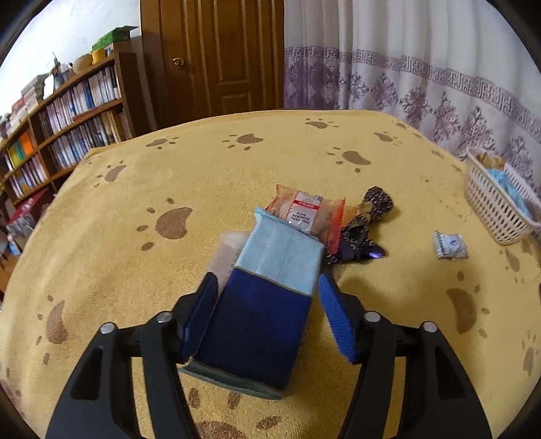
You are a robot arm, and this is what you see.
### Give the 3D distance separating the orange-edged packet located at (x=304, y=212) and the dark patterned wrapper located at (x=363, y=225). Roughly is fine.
~5 cm

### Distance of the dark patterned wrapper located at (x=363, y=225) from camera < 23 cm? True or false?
true

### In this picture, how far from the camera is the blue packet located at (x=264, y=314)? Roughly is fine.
~10 cm

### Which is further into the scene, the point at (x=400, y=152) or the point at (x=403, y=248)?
the point at (x=400, y=152)

